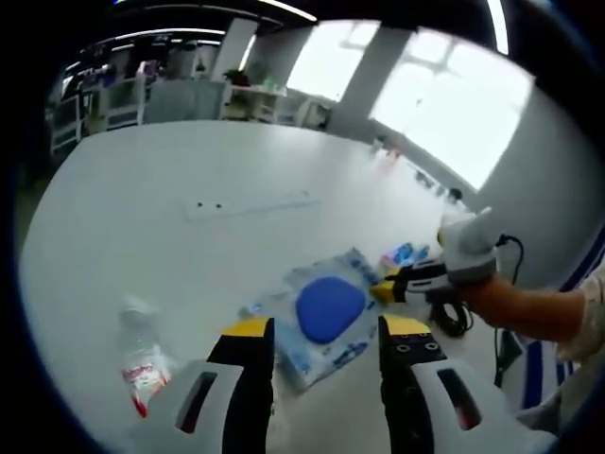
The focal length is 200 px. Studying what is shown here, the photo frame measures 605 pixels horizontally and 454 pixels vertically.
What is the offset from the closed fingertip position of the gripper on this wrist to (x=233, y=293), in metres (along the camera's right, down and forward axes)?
(-0.101, 0.021, 0.090)

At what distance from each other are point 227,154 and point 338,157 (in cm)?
45.5

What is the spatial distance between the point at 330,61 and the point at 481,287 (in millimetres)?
3886

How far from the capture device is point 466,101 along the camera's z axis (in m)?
1.44

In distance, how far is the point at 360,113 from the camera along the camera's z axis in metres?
2.49

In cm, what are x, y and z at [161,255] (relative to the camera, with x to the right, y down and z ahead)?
(-20.9, 2.9, 19.9)

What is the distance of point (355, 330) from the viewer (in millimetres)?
231

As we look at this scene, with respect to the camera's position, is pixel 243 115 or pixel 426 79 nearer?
pixel 426 79

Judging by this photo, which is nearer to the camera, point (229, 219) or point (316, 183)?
point (229, 219)

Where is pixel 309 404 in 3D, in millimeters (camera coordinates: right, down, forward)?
(-12, 174, 149)

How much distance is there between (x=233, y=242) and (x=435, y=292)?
276 millimetres

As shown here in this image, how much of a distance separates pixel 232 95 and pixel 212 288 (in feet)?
18.34

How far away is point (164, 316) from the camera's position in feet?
0.50

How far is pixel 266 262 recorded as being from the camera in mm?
268

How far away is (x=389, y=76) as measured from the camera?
198.2 cm

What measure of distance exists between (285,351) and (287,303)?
0.199 ft

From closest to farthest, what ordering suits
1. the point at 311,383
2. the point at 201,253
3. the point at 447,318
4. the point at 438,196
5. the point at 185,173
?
the point at 311,383, the point at 201,253, the point at 447,318, the point at 185,173, the point at 438,196

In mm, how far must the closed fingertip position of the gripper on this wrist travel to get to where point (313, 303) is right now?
114

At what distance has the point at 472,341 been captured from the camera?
0.936 feet

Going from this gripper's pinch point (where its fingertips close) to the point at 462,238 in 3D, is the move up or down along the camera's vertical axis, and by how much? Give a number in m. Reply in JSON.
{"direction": "up", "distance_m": 0.045}

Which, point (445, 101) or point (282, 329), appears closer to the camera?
point (282, 329)

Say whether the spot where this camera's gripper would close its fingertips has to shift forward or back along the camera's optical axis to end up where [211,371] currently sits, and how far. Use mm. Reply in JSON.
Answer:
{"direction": "back", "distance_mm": 72}

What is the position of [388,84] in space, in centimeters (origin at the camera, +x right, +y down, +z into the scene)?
(90.3, -201.5, 206.4)

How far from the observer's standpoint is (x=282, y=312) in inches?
8.19

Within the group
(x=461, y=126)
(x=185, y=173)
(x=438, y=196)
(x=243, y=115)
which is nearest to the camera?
(x=185, y=173)

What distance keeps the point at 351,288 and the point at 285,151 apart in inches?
19.57

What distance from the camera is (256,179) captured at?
1.366 ft
